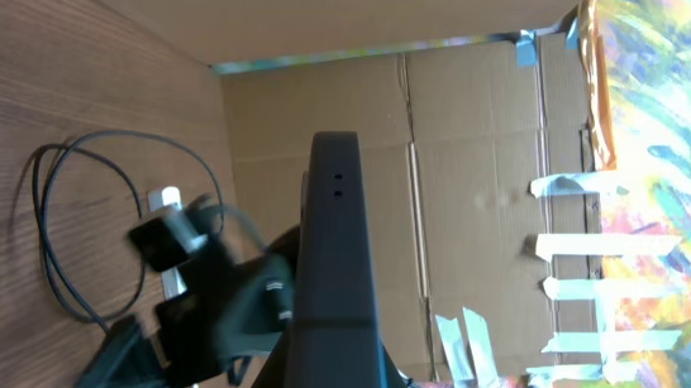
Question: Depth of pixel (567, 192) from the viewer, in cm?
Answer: I'd estimate 94.8 centimeters.

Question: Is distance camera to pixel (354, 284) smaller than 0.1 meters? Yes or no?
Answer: yes

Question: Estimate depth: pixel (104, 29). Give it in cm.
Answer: 54.0 centimeters.

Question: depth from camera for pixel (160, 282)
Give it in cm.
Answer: Around 60.8 centimeters.

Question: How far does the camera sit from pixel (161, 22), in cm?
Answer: Approximately 63.6 centimeters.

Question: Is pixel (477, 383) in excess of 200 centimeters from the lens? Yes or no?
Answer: no

